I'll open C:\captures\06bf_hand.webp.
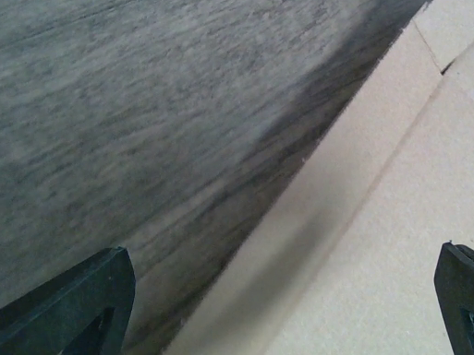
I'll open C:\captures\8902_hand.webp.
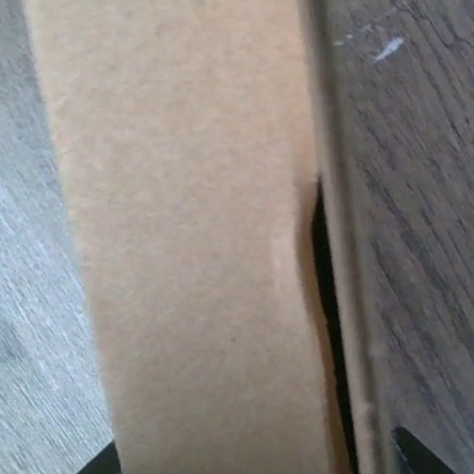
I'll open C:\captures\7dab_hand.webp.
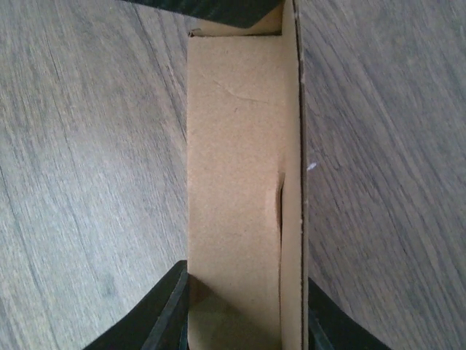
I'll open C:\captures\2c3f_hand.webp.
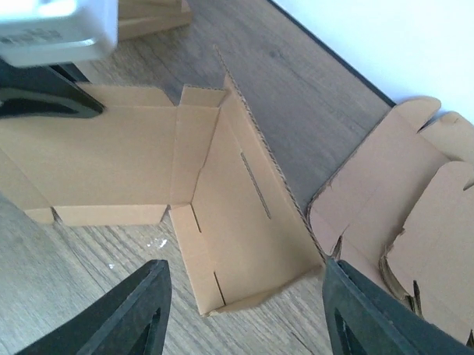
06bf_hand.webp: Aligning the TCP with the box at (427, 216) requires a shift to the right.
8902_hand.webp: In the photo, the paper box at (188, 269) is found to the left of the gripper.
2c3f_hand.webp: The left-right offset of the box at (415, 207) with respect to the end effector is 245 millimeters to the right.
